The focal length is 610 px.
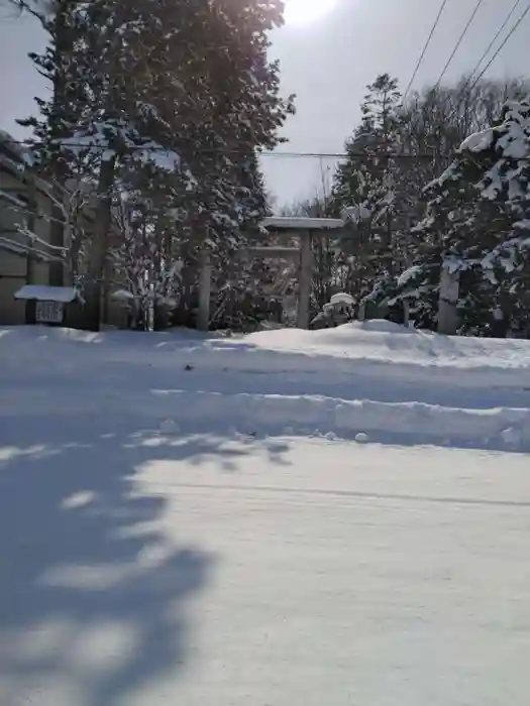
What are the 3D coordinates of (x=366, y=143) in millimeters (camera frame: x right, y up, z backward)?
(3560, 7314, -21312)

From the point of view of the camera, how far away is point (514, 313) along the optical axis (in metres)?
11.8

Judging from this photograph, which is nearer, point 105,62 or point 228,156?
point 105,62

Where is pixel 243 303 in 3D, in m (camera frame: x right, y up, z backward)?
(-0.63, 1.49, -18.17)

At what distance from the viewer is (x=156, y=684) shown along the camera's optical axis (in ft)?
6.64

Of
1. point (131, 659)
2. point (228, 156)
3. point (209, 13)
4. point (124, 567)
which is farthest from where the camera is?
point (228, 156)

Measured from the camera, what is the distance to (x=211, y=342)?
9680 mm

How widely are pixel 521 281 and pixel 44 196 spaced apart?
10392 mm

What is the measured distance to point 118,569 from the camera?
2.86 meters

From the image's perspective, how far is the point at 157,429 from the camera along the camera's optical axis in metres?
5.91

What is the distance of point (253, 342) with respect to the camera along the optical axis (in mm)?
9711

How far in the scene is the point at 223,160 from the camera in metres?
11.4

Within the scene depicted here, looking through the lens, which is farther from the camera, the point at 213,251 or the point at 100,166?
the point at 213,251

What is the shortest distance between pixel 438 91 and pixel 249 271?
11843 millimetres

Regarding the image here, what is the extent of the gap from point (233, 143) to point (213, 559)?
383 inches

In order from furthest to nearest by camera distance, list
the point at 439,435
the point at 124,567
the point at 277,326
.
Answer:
the point at 277,326 > the point at 439,435 > the point at 124,567

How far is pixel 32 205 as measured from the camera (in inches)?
499

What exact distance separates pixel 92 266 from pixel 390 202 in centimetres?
1126

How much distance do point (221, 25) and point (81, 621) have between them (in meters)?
9.59

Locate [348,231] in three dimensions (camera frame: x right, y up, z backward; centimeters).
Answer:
(240, 349, -1750)

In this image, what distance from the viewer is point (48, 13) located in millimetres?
10320

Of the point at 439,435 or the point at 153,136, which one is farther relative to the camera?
the point at 153,136

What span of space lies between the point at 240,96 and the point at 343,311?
26.5 feet
